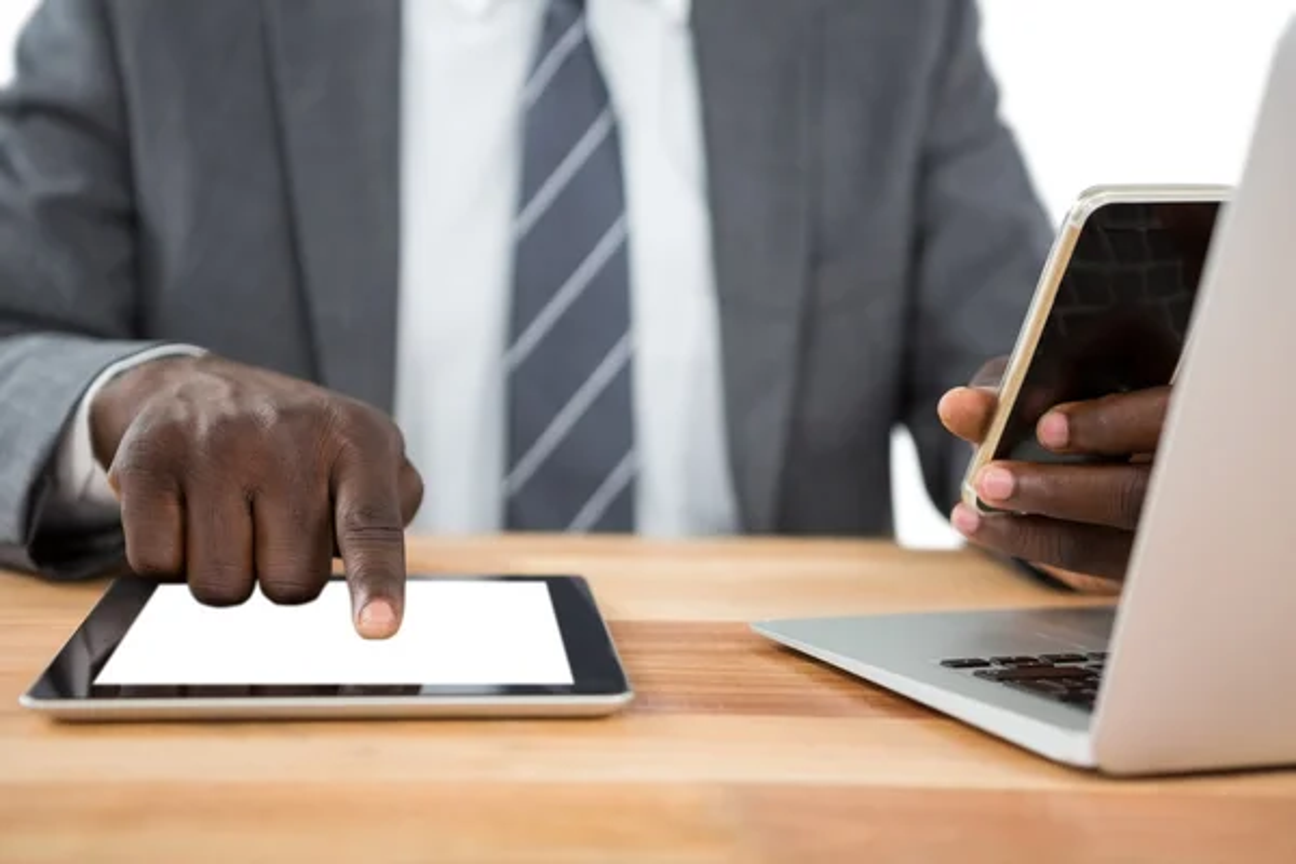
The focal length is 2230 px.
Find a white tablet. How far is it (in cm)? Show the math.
Pixel: (335, 662)
Opposite edges: (37, 679), (612, 649)
Size in the image = √((612 - 37)² + (679 - 649)²) = 576 px
Actual size ≈ 21.8 cm
Depth = focal length · actual size / size in the image = 2230 · 21.8 / 576 = 84.4 cm
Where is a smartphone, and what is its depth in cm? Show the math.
Pixel: (1102, 312)
Opposite edges: (968, 502), (1193, 186)
Size in the image = √((1193 - 968)² + (502 - 186)²) = 388 px
Actual size ≈ 15.5 cm
Depth = focal length · actual size / size in the image = 2230 · 15.5 / 388 = 89.1 cm
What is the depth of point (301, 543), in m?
0.89
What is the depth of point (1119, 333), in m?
0.92
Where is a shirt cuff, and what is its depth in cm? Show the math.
Pixel: (81, 448)
Opposite edges: (59, 502), (150, 348)
Size in the image = √((150 - 59)² + (502 - 348)²) = 179 px
Actual size ≈ 8.6 cm
Depth = focal length · actual size / size in the image = 2230 · 8.6 / 179 = 107.1 cm
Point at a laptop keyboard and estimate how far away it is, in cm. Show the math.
Pixel: (1040, 675)
Opposite edges: (940, 664), (1100, 681)
Size in the image = √((1100 - 940)² + (681 - 664)²) = 161 px
Actual size ≈ 6.1 cm
Depth = focal length · actual size / size in the image = 2230 · 6.1 / 161 = 84.5 cm
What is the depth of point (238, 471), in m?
0.90
